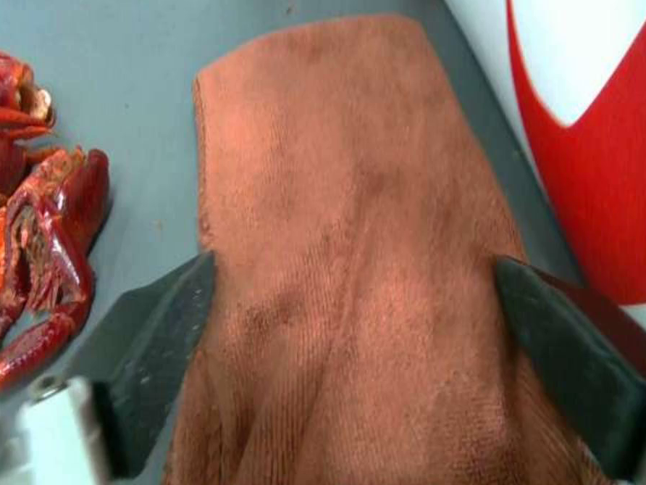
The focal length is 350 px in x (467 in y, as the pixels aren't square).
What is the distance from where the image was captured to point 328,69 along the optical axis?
0.586 feet

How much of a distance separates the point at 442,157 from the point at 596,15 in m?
0.062

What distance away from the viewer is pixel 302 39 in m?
0.190

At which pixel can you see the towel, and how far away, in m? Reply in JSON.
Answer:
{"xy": [352, 205], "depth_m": 0.139}

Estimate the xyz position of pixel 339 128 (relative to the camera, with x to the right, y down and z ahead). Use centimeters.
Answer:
(0.8, -3.8, 16.0)

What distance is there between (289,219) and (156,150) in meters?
0.088

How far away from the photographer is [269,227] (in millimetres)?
138

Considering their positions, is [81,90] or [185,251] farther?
[81,90]

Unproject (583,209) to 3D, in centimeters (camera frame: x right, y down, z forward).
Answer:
(8.7, -0.8, 11.7)

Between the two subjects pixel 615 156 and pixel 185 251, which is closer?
pixel 615 156

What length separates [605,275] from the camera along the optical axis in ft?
0.367

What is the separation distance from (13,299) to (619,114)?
0.672 ft

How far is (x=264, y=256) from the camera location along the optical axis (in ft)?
0.433

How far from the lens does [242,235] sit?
0.138 meters

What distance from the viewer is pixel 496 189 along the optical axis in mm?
147

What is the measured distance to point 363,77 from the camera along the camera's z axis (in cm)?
17.7

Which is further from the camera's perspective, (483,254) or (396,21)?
(396,21)

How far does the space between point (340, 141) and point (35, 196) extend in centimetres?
12.0
